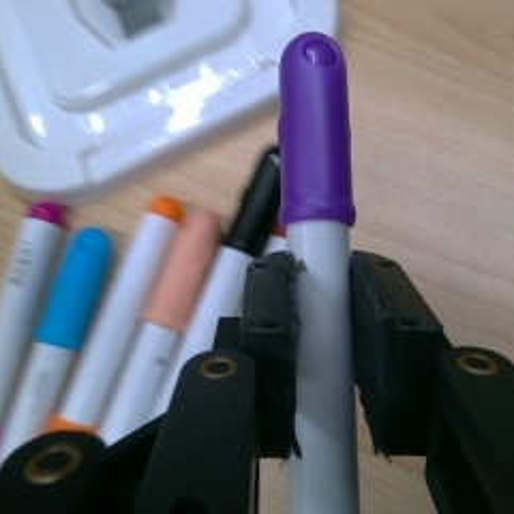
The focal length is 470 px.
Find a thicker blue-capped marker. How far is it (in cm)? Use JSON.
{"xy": [78, 288], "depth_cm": 17.7}
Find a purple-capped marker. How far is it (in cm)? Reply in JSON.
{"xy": [313, 125], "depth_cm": 10.0}
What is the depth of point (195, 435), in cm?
5.7
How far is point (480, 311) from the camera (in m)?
0.169
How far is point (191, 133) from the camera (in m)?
0.197
